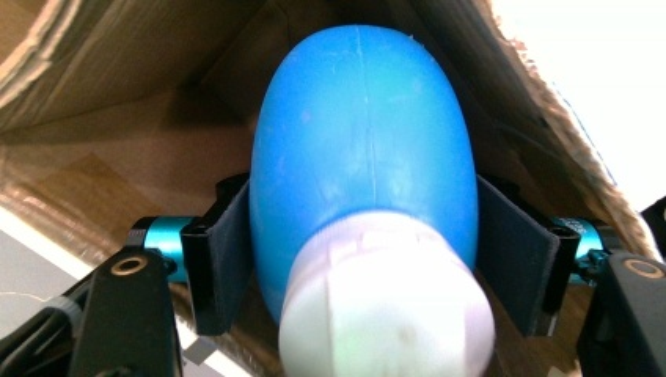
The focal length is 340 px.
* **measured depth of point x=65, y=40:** 68 mm
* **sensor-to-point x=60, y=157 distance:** 86 mm
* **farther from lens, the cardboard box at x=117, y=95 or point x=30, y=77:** the cardboard box at x=117, y=95
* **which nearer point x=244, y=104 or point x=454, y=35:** point x=454, y=35
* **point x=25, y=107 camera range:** 75 mm
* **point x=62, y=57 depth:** 72 mm
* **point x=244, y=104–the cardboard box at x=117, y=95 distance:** 114 mm
